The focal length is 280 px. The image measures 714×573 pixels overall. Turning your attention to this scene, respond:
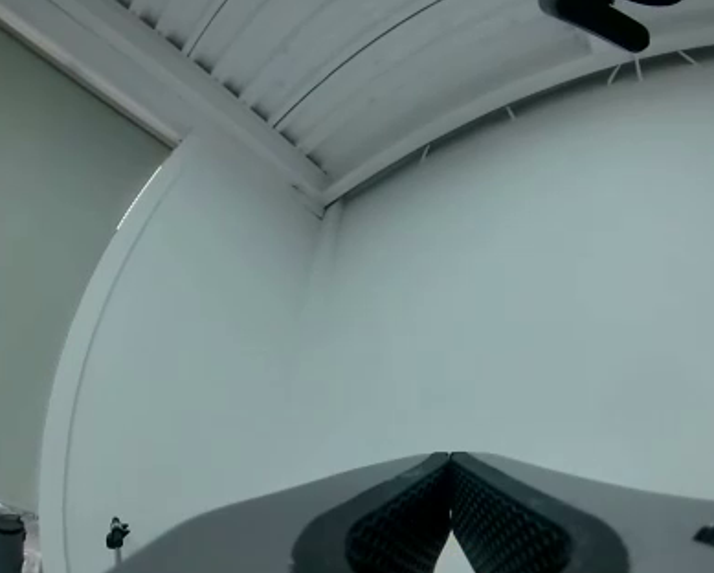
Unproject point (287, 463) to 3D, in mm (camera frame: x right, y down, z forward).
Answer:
(-390, 846, 1250)

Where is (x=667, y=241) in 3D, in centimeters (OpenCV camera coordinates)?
(91.1, -18.0, 50.2)

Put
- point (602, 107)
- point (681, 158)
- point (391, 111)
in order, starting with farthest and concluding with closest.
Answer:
point (391, 111)
point (602, 107)
point (681, 158)

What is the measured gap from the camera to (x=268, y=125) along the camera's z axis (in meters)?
1.781

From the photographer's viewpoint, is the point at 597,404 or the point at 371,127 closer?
the point at 597,404

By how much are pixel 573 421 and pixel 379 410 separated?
2.293 feet

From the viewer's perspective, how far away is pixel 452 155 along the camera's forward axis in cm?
147.4

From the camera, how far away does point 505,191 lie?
106.8 centimetres

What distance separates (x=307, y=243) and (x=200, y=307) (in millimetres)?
803

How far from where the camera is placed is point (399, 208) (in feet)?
5.125

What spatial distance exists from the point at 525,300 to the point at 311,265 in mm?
1350

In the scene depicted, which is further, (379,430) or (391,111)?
(391,111)

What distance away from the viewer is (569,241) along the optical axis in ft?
2.488

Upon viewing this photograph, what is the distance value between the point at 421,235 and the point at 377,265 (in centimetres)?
27.5

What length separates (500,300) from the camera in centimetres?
85.8

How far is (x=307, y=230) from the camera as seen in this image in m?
1.915

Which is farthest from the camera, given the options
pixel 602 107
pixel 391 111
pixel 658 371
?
pixel 391 111

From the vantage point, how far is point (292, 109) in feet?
5.533

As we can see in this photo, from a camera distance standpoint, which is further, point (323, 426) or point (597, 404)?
point (323, 426)

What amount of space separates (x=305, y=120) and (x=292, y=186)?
0.433m

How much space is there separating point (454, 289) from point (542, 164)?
2.302 feet

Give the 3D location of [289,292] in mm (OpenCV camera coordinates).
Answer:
(-391, 34, 1659)

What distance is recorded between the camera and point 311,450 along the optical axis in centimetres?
116.8
